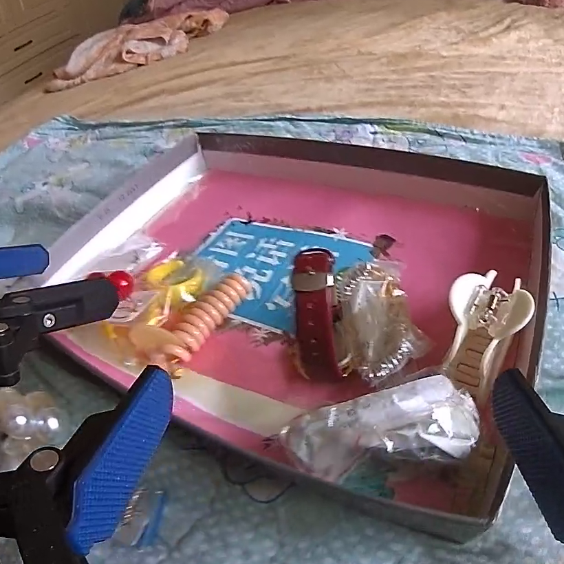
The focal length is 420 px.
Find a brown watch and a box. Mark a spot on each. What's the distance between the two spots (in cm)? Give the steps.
Brown watch: pixel (314, 264), depth ≈ 16.3 cm
Box: pixel (448, 218), depth ≈ 28.6 cm
Difference across the image ≈ 9.3 cm
Depth difference = 28.6 - 16.3 = 12.3 cm
Distance = √(difference across the image² + depth difference²) = √(9.3² + 12.3²) = 15.4 cm
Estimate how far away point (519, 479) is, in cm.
15.1
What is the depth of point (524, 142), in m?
0.357
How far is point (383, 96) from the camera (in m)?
0.479
